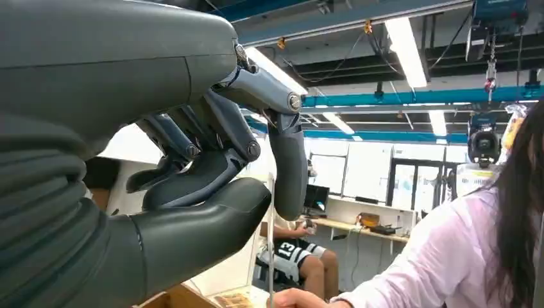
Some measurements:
> Is the spot at pixel <212, 294> more remote from the camera than the spot at pixel <499, 149>?
[A] Yes
[B] No
[B] No
> distance the spot at pixel <499, 149> and the spot at pixel <212, 294>
[A] 76.6 inches
[B] 36.6 inches
[C] 17.5 inches
[A] 76.6 inches
